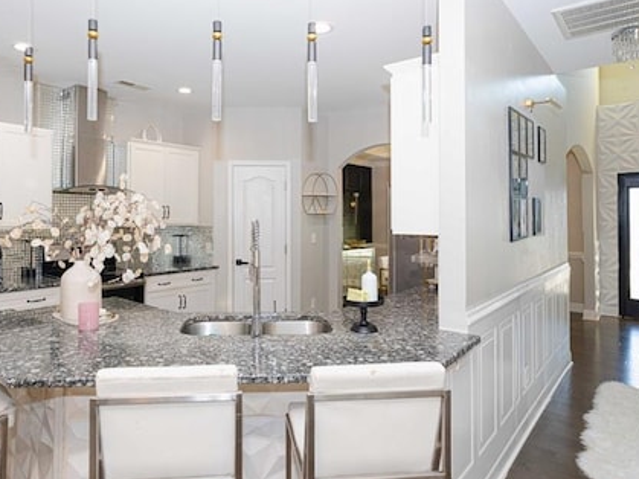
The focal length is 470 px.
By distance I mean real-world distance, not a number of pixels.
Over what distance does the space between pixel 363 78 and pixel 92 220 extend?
3118 mm

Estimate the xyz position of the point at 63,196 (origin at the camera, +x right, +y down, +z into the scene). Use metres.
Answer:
(-2.60, -0.44, 4.53)

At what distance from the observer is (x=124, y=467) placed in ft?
4.68

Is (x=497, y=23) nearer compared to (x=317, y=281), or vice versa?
(x=497, y=23)

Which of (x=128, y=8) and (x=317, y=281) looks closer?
(x=128, y=8)

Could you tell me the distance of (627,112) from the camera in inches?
281

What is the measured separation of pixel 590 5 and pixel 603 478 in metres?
2.73

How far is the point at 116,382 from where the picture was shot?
137 centimetres

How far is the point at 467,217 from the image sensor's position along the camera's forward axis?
7.71 feet

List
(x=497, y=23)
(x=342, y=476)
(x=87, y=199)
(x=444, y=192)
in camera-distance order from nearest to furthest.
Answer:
(x=342, y=476)
(x=444, y=192)
(x=497, y=23)
(x=87, y=199)

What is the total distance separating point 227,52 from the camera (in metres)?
3.65

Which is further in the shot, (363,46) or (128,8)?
(363,46)

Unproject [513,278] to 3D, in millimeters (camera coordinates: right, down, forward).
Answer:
(1196, 234, 3142)

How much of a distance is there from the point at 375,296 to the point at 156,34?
242 cm

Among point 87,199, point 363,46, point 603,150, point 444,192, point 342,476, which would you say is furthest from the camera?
point 603,150

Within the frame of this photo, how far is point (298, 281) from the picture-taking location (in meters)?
5.68

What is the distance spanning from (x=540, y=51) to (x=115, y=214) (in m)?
3.40

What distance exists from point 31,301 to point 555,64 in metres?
4.79

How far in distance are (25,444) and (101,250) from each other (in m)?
0.90

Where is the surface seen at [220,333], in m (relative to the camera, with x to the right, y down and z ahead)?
(-0.55, 0.51, 2.57)

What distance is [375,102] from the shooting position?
552 cm

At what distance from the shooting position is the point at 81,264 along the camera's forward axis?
2.32 meters

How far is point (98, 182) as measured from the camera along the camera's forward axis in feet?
14.6
